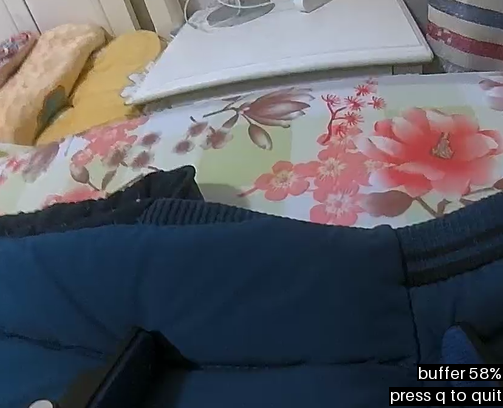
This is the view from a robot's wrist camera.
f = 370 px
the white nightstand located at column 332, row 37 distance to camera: 57 centimeters.
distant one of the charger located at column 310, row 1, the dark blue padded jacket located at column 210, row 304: The charger.
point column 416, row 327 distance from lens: 10 centimeters.
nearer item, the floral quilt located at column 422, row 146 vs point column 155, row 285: Point column 155, row 285.
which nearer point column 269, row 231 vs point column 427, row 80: Point column 269, row 231.
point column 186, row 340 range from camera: 11 centimeters.
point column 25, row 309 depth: 13 centimeters.
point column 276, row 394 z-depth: 10 centimeters.
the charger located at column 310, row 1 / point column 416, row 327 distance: 71 centimeters.
